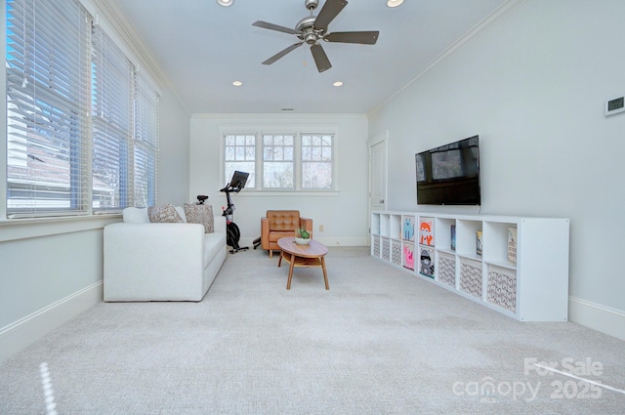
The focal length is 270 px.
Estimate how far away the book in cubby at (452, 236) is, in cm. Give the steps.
Endpoints: (453, 224), (452, 250)
Actual span ≈ 29.9 cm
Span in pixels = √((453 - 452)² + (250 - 224)²) = 26 px
Distance from the camera = focal length × actual span / span in pixels = 270 × 29.9 / 26 = 310.5 cm
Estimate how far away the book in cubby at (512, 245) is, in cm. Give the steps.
Endpoints: (512, 227), (511, 263)
Actual span ≈ 29.7 cm
Span in pixels = √((512 - 511)² + (263 - 227)²) = 36 px
Distance from the camera = focal length × actual span / span in pixels = 270 × 29.7 / 36 = 222.8 cm
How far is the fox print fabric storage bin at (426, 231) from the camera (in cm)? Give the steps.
Endpoints: (426, 217), (426, 245)
Actual span ≈ 34.7 cm
Span in pixels = 245 - 217 = 28 px
Distance from the camera = focal length × actual span / span in pixels = 270 × 34.7 / 28 = 334.6 cm
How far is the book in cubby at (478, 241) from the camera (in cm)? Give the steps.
Endpoints: (479, 230), (479, 256)
Actual span ≈ 24.9 cm
Span in pixels = 256 - 230 = 26 px
Distance from the camera = focal length × actual span / span in pixels = 270 × 24.9 / 26 = 258.6 cm
